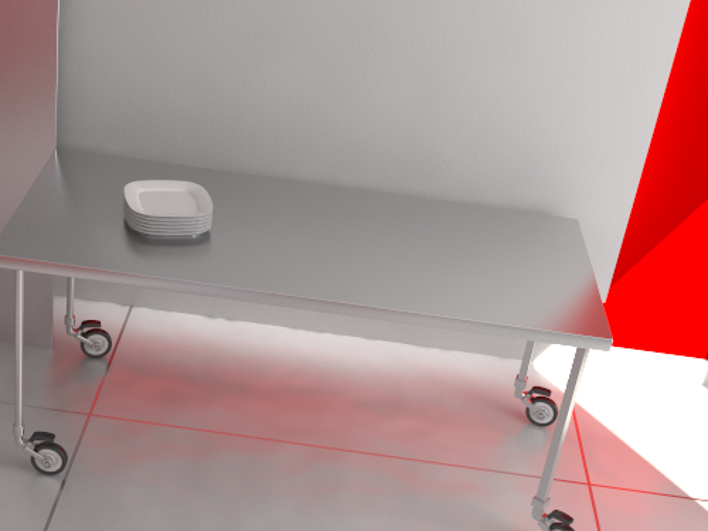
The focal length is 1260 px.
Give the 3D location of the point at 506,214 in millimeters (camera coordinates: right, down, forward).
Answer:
(440, -145, 3707)

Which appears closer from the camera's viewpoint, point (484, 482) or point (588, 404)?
point (484, 482)

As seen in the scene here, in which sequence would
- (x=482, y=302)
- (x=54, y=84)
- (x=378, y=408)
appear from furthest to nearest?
(x=378, y=408), (x=54, y=84), (x=482, y=302)

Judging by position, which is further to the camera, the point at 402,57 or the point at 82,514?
the point at 402,57

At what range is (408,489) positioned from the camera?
11.8ft

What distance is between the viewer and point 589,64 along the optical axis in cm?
359

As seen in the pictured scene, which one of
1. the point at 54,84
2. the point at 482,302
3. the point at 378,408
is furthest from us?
the point at 378,408

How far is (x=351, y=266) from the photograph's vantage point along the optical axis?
3.27 m

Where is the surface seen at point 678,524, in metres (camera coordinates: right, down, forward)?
(0.93, 0.75, 3.62)

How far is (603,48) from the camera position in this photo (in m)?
3.57

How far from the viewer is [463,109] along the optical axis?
3.66m

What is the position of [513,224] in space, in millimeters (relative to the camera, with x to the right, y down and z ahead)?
(454, -115, 3650)

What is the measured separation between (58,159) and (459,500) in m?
1.51

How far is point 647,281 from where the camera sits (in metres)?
4.22

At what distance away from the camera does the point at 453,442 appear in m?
3.83

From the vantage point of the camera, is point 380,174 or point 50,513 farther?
point 380,174

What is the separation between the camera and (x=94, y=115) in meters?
3.70

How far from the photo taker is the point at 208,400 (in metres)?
3.85

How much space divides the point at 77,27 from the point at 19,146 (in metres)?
0.39

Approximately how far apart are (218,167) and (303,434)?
2.74 feet

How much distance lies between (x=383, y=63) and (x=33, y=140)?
3.41 ft

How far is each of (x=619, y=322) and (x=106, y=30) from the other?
194 cm

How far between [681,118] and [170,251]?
1.71 metres
